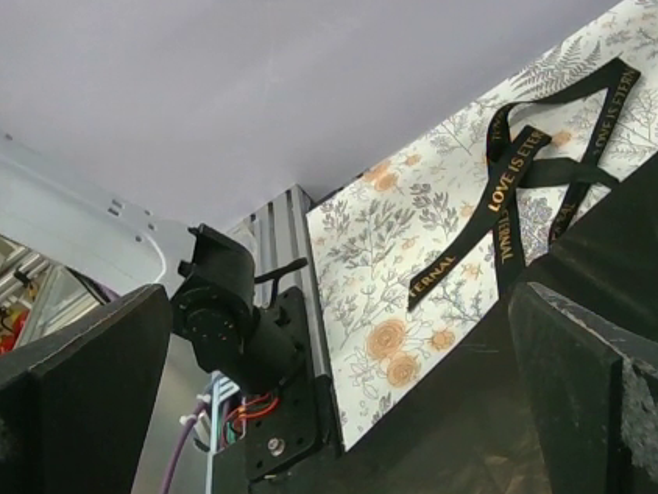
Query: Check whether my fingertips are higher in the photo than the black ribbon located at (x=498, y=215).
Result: No
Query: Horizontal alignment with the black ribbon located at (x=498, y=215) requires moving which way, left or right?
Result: Right
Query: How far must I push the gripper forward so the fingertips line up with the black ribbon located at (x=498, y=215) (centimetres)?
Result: 26.1 cm
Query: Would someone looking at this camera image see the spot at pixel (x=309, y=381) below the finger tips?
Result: Yes
